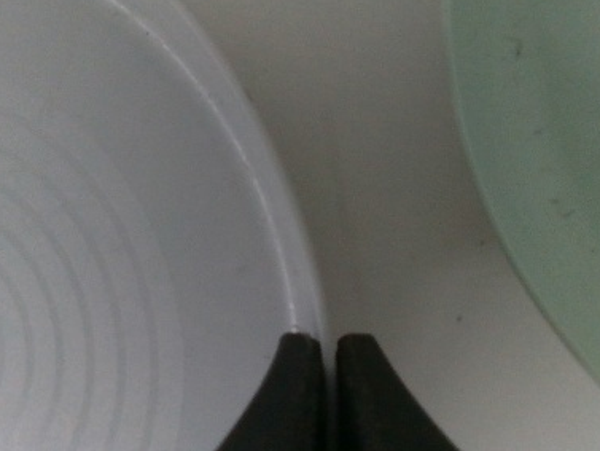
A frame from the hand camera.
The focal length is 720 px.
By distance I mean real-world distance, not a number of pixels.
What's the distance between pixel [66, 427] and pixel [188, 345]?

Straight line: 3.2 centimeters.

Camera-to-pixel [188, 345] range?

It's about 14.1 centimeters away.

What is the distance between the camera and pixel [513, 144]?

Somewhere near 14.8 centimeters.

